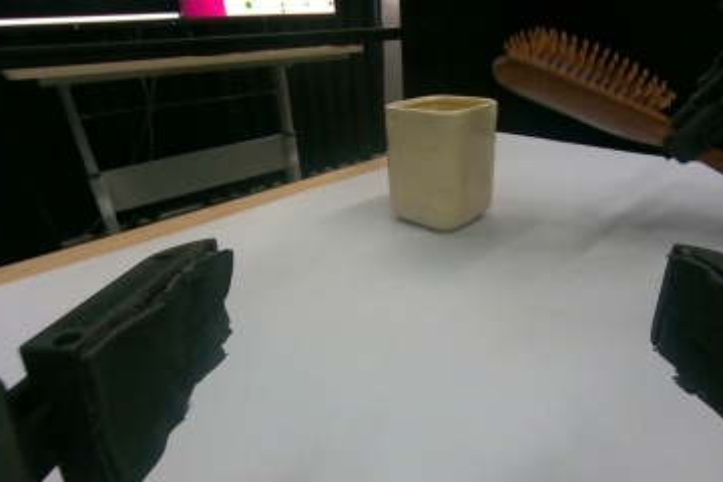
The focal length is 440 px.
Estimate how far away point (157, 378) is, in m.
0.070
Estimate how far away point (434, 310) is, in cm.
29.6
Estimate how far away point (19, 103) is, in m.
1.419
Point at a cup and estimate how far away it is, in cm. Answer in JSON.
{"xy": [440, 157], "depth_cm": 36.8}
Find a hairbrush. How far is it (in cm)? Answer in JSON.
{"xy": [593, 85], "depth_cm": 30.8}
